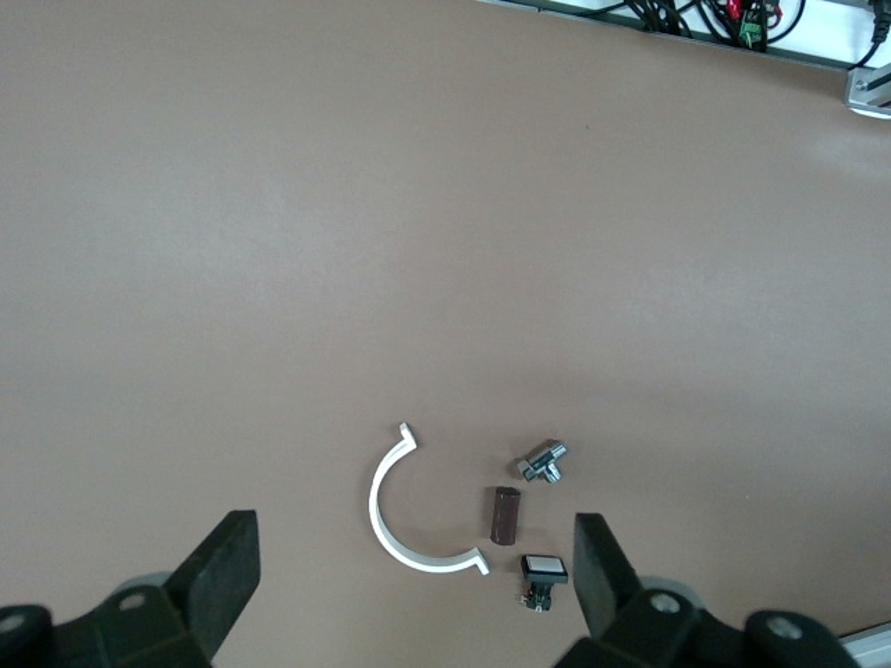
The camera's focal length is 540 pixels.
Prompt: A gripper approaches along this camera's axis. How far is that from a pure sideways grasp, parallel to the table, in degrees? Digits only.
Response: 85

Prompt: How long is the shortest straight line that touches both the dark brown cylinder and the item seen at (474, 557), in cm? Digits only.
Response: 1.9

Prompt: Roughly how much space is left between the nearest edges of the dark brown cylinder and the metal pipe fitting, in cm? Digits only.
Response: 1.6

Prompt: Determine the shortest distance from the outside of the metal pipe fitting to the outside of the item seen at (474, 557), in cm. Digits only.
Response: 9.2

